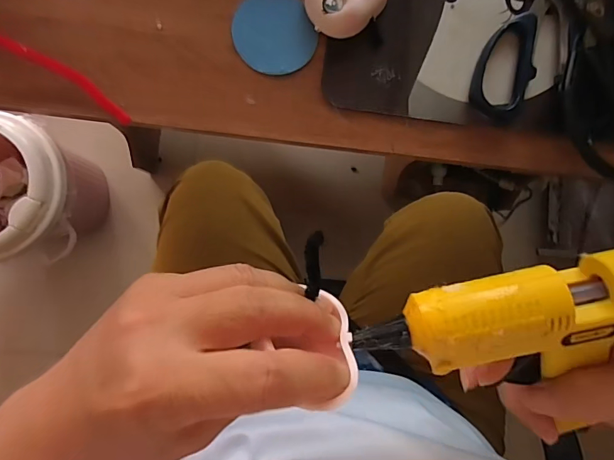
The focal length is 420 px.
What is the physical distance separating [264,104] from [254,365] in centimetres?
18.9

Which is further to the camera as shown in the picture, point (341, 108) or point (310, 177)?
point (310, 177)

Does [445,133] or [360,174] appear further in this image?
[360,174]

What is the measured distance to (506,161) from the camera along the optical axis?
0.967 feet

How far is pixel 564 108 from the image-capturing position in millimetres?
272

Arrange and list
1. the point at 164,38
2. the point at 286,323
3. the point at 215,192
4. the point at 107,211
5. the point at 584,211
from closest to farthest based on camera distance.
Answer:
the point at 286,323 < the point at 164,38 < the point at 215,192 < the point at 584,211 < the point at 107,211

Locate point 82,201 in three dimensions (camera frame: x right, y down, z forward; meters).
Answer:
(-0.455, -0.061, 0.865)

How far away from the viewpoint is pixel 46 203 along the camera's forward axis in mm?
674

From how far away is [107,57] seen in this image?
0.900ft

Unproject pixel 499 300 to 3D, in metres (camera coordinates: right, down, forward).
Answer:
(0.082, 0.030, 0.180)

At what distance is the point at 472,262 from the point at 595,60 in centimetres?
29.3

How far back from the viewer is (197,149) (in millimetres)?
986

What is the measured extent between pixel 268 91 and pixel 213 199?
258 mm

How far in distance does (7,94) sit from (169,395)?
0.247 meters

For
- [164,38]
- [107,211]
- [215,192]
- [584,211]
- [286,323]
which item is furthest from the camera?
[107,211]

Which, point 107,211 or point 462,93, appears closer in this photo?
point 462,93

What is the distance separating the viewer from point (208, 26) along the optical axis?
0.280 meters

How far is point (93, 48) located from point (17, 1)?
55mm

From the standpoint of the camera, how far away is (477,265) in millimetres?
524

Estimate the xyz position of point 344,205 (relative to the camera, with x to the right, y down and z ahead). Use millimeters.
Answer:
(94, -62, 1026)

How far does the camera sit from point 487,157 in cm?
29.4

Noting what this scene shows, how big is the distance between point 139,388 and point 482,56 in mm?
285

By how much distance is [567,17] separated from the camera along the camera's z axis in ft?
0.919
